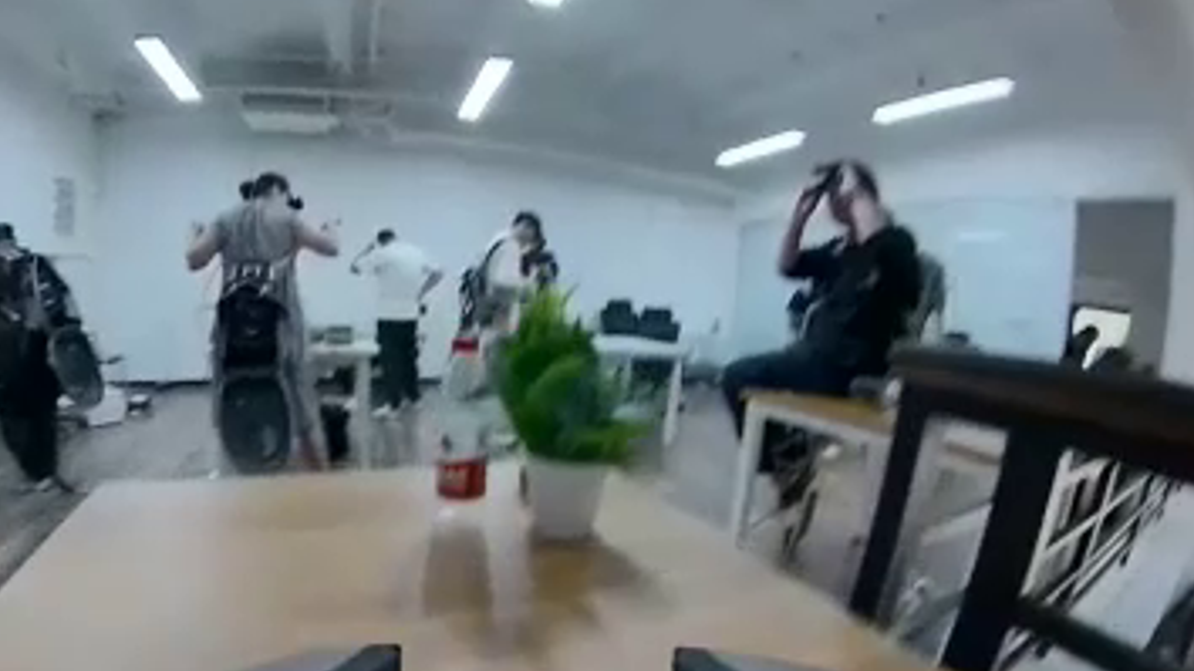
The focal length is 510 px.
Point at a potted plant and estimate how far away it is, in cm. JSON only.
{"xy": [554, 386], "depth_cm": 51.5}
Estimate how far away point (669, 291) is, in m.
7.018
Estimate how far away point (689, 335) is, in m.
7.271
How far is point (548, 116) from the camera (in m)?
5.714
